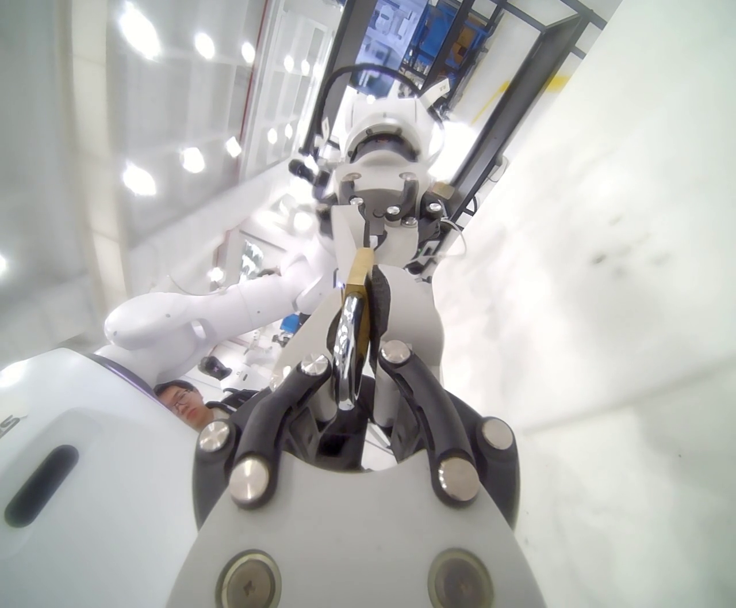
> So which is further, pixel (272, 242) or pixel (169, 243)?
pixel (272, 242)
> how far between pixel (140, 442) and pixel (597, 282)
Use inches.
17.5 inches
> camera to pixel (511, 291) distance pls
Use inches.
12.0 inches
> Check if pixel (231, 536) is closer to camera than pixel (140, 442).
yes
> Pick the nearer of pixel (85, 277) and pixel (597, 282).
pixel (597, 282)
